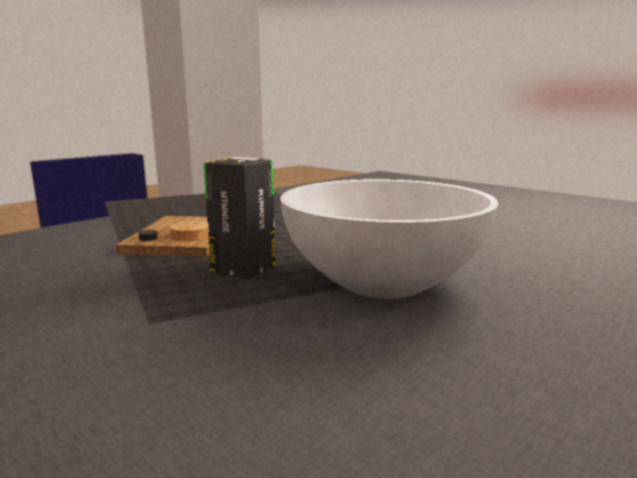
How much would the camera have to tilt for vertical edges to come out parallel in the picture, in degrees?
16 degrees
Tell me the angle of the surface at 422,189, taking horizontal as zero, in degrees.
86 degrees
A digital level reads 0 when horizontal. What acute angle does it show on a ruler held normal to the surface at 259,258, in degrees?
0 degrees
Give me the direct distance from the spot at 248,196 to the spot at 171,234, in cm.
14.6cm
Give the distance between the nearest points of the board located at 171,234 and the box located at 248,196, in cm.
3.4cm
